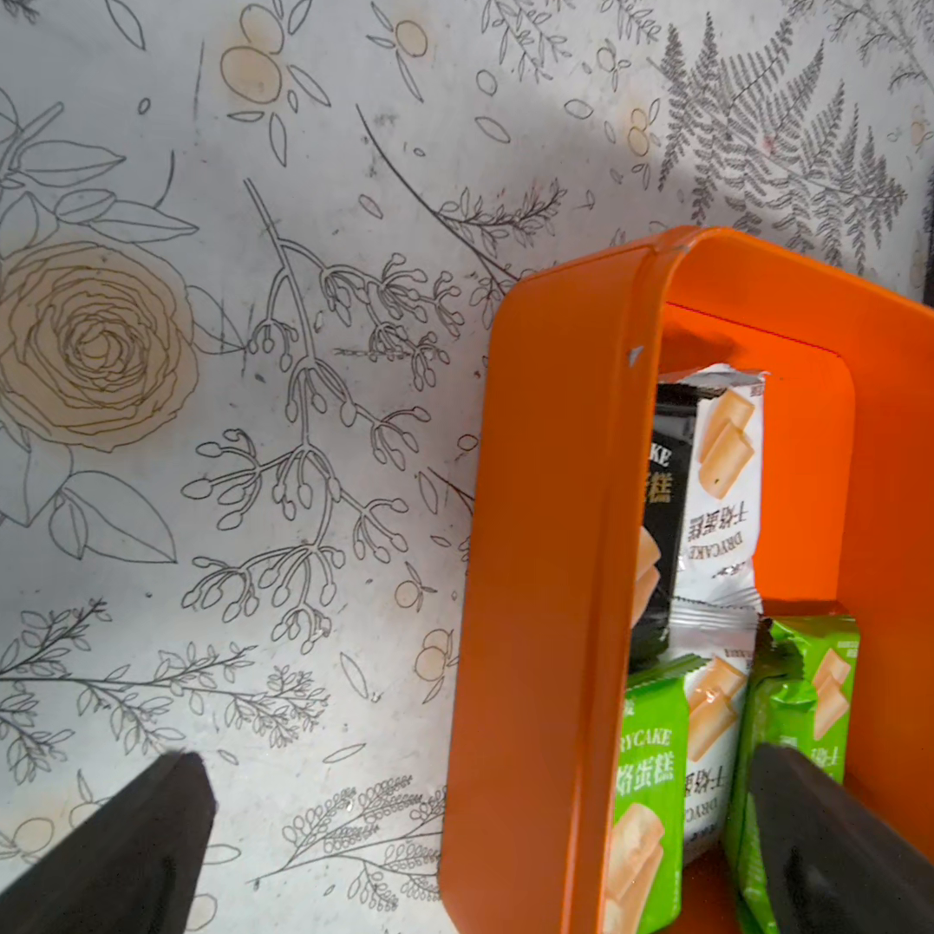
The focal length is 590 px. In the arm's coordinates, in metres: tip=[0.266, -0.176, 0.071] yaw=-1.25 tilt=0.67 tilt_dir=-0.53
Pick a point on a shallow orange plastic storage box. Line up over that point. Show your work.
Shallow orange plastic storage box: pixel (525, 551)
Where the gripper would land: (340, 644)
Gap right in the picture ≈ 0.036 m
Gap up in the picture ≈ 0.024 m
Picture right, in the arm's axes = (cos(yaw), sin(yaw)) = (cos(-1.25), sin(-1.25)) = (0.315, -0.949)
Picture up, in the arm's axes = (-sin(yaw), cos(yaw)) = (0.949, 0.315)
Move = gap right × picture right + gap up × picture up = 0.036 × (0.315, -0.949) + 0.024 × (0.949, 0.315) = (0.034, -0.027) m
New position = tip + move = (0.266, -0.176) + (0.034, -0.027) = (0.300, -0.203) m
Length of the move = √(0.034² + (-0.027)²) = 0.043 m
Lined up before the move (within 0.02 m)? 0.043 ≥ 0.02, so no
